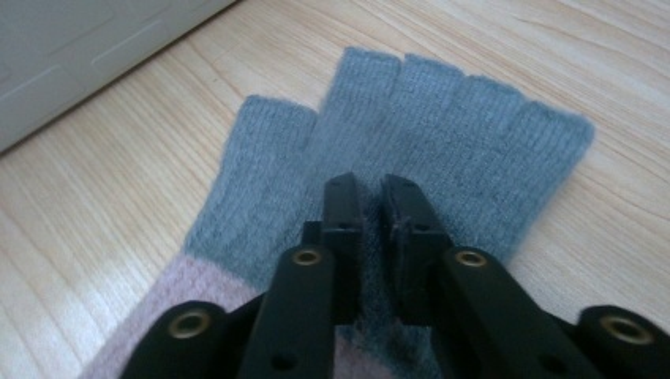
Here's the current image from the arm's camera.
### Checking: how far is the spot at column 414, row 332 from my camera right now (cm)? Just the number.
8.5

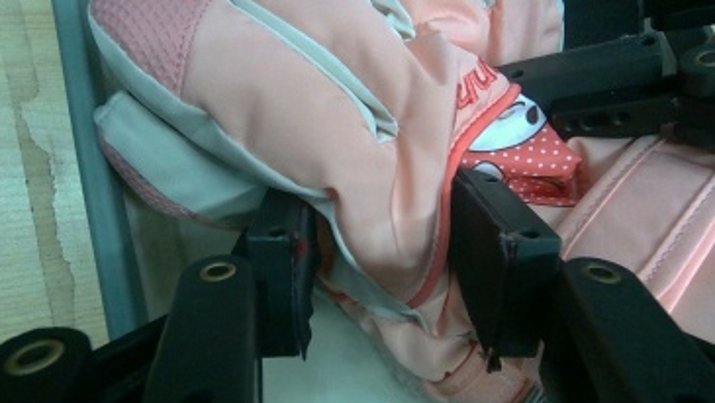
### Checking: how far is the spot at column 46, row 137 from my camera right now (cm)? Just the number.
15.8

